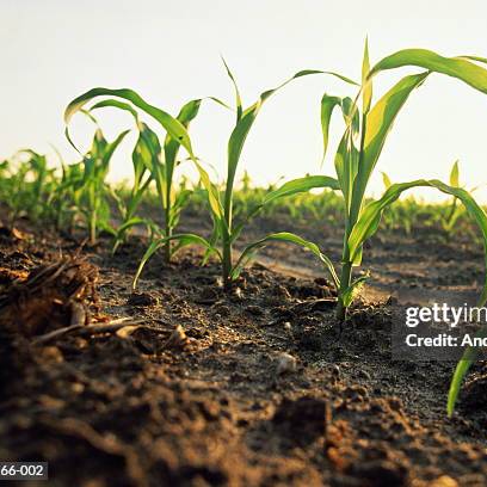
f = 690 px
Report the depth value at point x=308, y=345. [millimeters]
620 mm
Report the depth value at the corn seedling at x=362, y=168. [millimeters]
622 mm
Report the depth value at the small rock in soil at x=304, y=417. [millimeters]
415 mm
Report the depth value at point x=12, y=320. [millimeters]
457 mm
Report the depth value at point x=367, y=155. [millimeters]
628 mm
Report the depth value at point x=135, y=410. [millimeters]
356 mm
